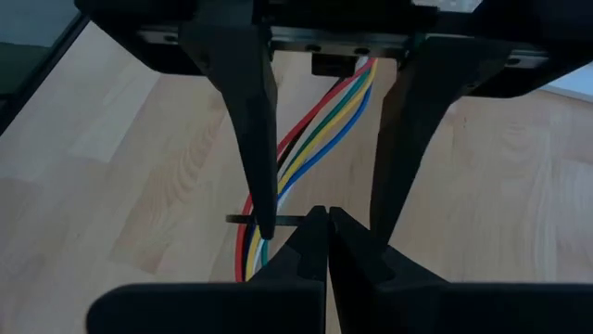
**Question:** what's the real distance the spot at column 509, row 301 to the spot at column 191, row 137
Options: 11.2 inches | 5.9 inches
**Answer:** 11.2 inches

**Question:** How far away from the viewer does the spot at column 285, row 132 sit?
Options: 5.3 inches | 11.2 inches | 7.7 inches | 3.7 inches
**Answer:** 11.2 inches

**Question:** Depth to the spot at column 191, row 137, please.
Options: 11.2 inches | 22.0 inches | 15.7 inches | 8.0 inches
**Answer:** 11.2 inches

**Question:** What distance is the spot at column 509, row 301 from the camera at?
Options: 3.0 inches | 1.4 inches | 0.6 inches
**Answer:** 1.4 inches

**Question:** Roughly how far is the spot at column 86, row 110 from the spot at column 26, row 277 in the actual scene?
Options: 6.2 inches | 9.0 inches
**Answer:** 6.2 inches

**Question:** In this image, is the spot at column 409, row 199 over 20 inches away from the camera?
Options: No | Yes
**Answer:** No

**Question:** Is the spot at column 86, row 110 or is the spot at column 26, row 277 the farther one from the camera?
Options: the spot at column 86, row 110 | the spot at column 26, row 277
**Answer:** the spot at column 86, row 110

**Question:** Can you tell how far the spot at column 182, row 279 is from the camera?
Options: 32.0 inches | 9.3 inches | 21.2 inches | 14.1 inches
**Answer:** 9.3 inches

